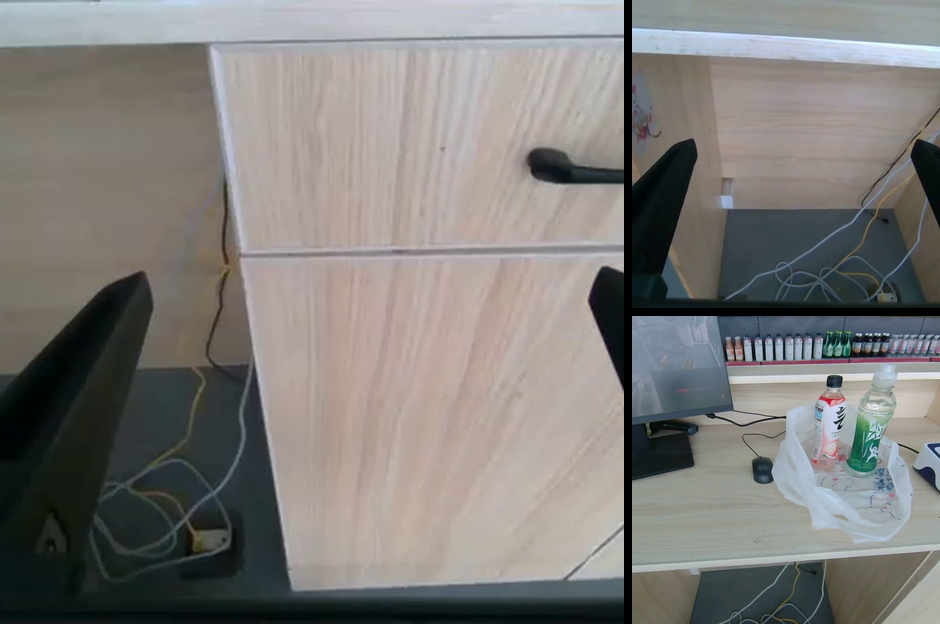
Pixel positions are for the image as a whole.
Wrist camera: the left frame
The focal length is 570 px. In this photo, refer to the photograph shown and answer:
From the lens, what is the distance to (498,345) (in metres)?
0.47

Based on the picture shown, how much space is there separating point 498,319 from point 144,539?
2.923ft

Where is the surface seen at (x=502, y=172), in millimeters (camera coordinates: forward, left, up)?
(326, -112, 82)

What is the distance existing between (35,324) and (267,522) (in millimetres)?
606

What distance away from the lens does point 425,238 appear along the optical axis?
0.37 metres

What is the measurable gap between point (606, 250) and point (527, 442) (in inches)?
10.71

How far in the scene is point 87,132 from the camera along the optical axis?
32.30 inches

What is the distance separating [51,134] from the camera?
823 mm

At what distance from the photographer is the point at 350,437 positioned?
0.56 meters

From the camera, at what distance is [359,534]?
76.2 cm

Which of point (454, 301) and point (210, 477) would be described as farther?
point (210, 477)

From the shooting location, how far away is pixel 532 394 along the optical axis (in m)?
0.52

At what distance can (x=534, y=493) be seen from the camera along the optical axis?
0.69 m

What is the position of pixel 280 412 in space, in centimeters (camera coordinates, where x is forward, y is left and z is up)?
(52.0, 2.9, -9.1)

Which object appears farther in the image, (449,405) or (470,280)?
(449,405)

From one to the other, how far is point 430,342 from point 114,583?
0.87m

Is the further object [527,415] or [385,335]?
[527,415]
